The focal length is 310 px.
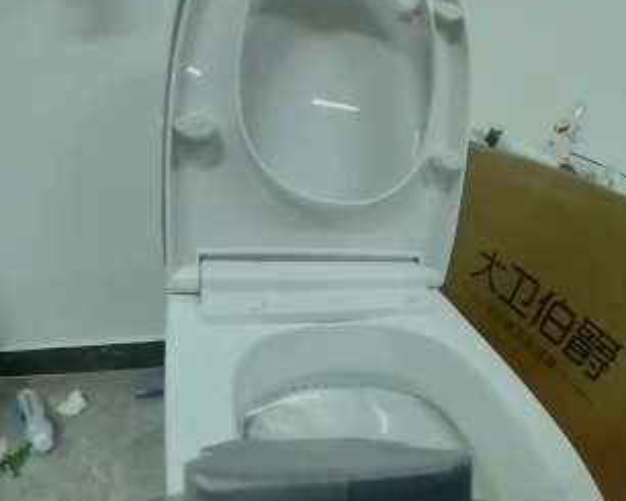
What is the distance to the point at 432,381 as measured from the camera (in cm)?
35.0

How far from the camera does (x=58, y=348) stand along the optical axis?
2.137ft

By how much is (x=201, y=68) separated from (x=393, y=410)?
47.7cm

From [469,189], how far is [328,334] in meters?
0.533

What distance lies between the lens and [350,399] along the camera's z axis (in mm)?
399

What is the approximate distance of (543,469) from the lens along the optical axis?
0.616 ft

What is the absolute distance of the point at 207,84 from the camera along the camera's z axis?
303 mm

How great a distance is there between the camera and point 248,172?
337 mm

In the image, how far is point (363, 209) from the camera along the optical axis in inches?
15.37

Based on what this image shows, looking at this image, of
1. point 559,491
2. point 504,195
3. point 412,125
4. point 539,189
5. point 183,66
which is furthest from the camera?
point 504,195

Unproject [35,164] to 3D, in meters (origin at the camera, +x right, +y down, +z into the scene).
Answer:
(-0.547, -0.208, 0.507)

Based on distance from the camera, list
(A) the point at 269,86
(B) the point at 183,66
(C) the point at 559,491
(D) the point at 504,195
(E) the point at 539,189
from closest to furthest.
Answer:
(C) the point at 559,491
(B) the point at 183,66
(A) the point at 269,86
(E) the point at 539,189
(D) the point at 504,195

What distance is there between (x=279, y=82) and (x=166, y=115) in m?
0.146

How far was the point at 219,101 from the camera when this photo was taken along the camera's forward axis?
30.9 centimetres

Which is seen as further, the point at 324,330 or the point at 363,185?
the point at 363,185

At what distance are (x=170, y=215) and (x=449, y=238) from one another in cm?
36.4

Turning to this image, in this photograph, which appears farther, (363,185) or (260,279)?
(363,185)

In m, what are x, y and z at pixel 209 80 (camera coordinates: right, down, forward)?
(-0.101, -0.177, 0.303)

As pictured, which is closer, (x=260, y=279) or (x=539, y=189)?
(x=260, y=279)

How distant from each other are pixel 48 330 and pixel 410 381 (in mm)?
860

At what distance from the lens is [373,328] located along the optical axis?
36.5 centimetres

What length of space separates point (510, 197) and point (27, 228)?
100.6 cm

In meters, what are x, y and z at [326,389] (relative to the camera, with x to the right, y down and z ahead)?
(0.020, 0.191, 0.395)
